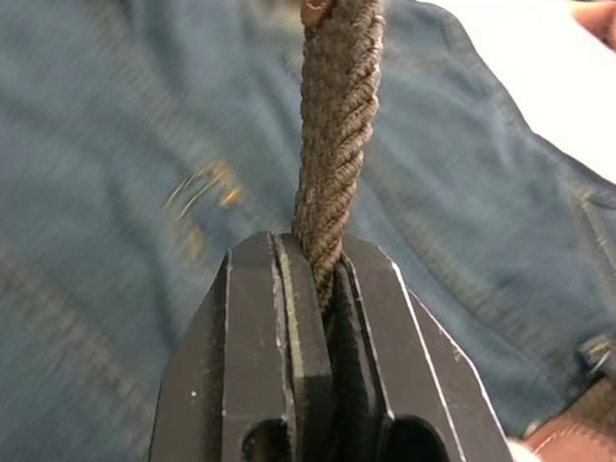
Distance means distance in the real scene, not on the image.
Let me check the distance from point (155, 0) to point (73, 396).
17.9 cm
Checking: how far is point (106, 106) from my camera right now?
20.0 cm
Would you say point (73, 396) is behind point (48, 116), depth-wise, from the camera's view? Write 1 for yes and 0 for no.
0
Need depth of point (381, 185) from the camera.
25.0 cm
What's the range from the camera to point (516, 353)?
21.5 cm
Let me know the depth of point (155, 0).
23.8 cm
